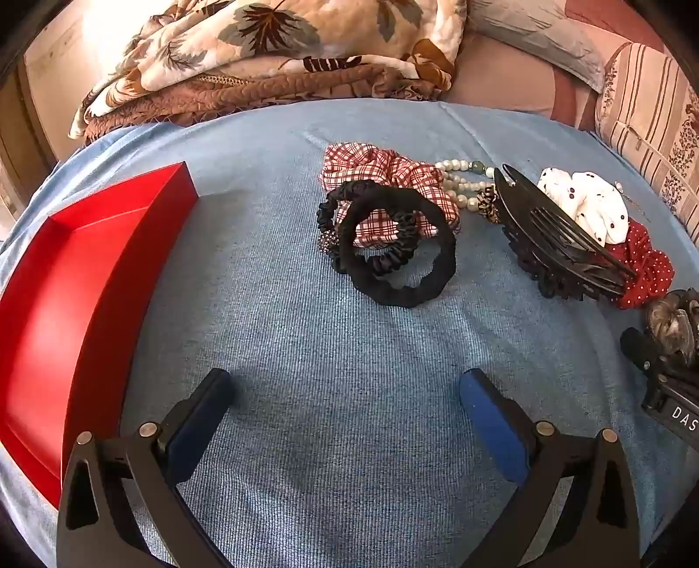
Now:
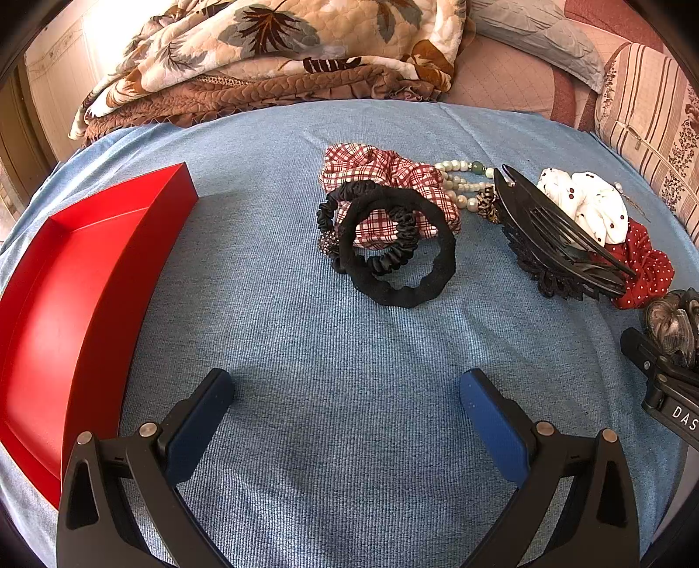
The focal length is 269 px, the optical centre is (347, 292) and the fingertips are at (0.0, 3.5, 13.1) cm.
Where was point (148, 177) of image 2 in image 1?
[148, 176]
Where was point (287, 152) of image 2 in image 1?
[287, 151]
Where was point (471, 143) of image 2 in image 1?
[471, 142]
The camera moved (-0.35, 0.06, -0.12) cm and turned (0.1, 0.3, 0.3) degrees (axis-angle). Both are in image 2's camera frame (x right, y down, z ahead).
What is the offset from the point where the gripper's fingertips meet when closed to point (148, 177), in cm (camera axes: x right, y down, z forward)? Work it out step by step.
Same point in image 1: (148, 176)
Lens distortion: too large to triangulate
Depth by eye ≈ 16.0 cm
Right of the camera ≈ -16.3 cm
Down from the camera ≈ -9.5 cm
From the fingertips = (right, down, depth) - fingertips = (-16.3, -9.5, 16.0) - (0.0, 3.5, 13.1) = (-16.3, -13.0, 2.9) cm
Would the fingertips close on that exact spot? no
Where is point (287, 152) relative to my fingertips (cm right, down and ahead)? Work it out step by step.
Same point in image 1: (287, 151)
Lens distortion: too large to triangulate
Depth by eye ≈ 22.0 cm
Right of the camera ≈ -5.5 cm
Down from the camera ≈ -13.0 cm
From the fingertips = (right, down, depth) - fingertips = (-5.5, -13.0, 22.0) - (0.0, 3.5, 13.1) = (-5.5, -16.5, 8.9) cm
Would the fingertips close on that exact spot? no
